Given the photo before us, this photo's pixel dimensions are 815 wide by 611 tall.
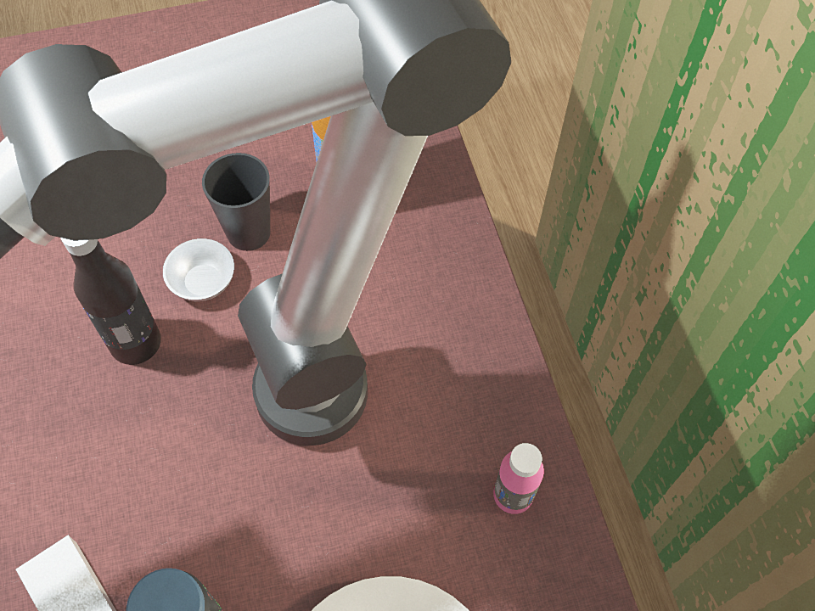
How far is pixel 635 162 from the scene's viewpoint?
5.171 ft

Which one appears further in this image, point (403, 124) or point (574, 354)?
point (574, 354)

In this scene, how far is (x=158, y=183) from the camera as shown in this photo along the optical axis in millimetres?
690

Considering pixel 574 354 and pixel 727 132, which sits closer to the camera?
pixel 727 132

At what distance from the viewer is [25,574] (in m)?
0.952

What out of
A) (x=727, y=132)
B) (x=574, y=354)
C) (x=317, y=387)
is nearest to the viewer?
(x=317, y=387)

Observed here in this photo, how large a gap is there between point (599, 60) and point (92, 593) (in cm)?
116.5

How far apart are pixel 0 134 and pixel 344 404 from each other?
606 mm

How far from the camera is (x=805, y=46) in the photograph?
3.448ft

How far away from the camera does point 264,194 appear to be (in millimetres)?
1081

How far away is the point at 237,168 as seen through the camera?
1121mm

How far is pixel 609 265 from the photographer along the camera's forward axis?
1802 millimetres

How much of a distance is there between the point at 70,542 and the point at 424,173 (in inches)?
23.79

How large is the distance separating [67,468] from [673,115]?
37.58 inches

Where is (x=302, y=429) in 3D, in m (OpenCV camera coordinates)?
(-0.112, 0.133, 1.023)

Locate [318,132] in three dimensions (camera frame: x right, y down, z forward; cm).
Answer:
(-9.8, -19.1, 105.9)

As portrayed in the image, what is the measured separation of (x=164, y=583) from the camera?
0.856m
